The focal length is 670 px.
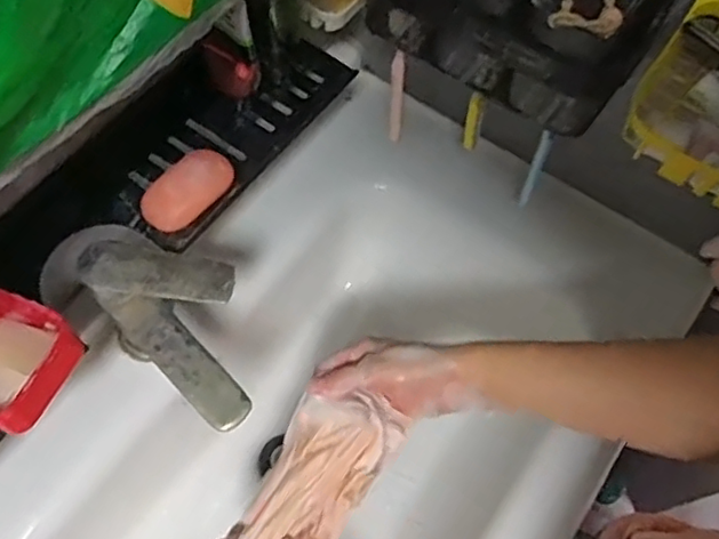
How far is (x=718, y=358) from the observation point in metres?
0.418

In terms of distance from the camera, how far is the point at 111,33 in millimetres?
315

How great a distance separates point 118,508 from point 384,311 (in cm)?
36.7

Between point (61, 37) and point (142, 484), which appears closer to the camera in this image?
point (61, 37)

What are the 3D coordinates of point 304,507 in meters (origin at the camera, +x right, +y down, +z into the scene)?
(-0.039, 0.171, 0.482)

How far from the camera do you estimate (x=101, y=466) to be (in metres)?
0.722

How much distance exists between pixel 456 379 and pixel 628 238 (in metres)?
0.341

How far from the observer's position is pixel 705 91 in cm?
51.2

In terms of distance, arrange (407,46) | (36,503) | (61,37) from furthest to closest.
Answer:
1. (36,503)
2. (407,46)
3. (61,37)

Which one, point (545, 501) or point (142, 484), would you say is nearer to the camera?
point (545, 501)

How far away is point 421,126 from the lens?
81.1 centimetres

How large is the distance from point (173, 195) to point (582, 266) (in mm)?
444

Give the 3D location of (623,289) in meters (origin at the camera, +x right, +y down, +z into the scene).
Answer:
(0.285, 0.022, 0.726)

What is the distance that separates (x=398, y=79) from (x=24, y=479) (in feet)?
1.777

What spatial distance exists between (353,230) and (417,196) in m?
0.086

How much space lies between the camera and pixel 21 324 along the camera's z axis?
20.13 inches

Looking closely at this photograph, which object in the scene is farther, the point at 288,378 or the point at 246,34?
the point at 288,378

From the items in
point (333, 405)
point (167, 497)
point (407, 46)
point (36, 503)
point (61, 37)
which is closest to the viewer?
point (61, 37)

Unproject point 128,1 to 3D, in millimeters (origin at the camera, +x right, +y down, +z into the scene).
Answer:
(-107, -124, 311)

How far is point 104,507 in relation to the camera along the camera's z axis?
71.2 cm

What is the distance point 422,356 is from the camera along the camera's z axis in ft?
1.600

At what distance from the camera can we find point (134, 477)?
73.9 centimetres

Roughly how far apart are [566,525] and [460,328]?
0.270m
